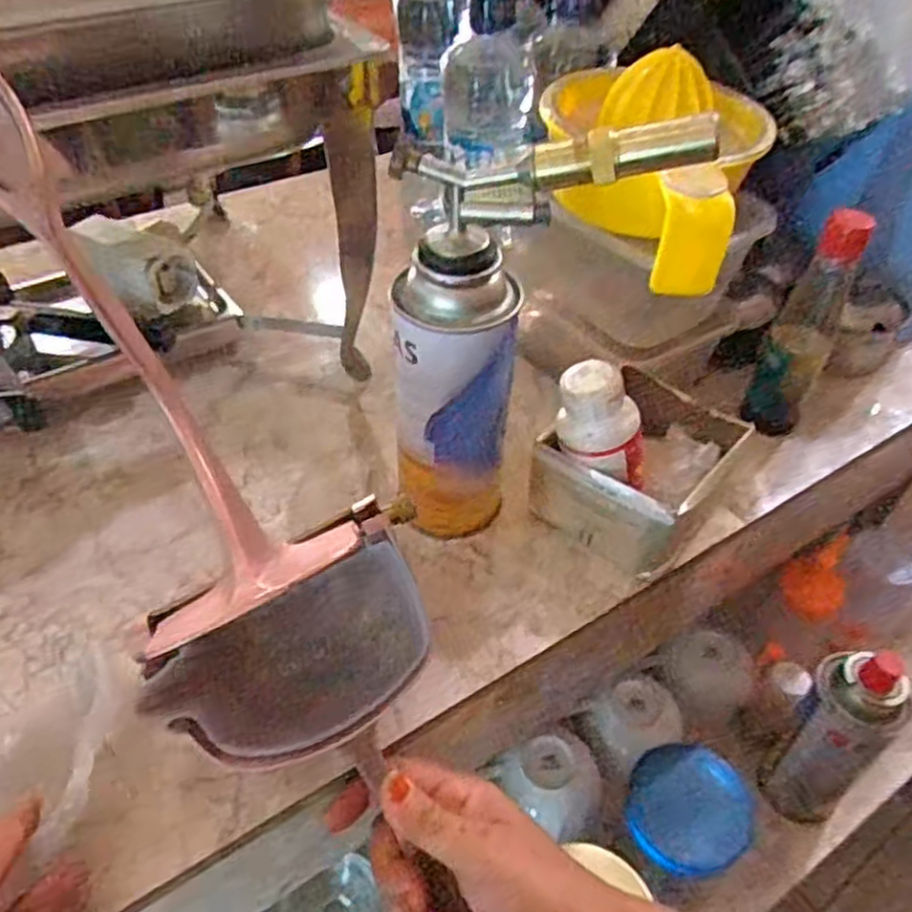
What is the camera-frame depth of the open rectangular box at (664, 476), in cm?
46.6
